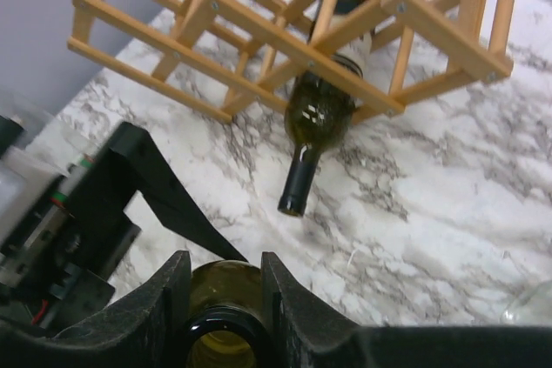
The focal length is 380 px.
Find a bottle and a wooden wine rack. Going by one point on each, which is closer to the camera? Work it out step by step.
Bottle: at (320, 108), depth ≈ 40.5 cm
Wooden wine rack: at (477, 63), depth ≈ 29.7 cm
Depths: 29.7 < 40.5
Closer: wooden wine rack
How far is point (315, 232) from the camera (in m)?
0.472
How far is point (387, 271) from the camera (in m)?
0.433
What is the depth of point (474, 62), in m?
0.296
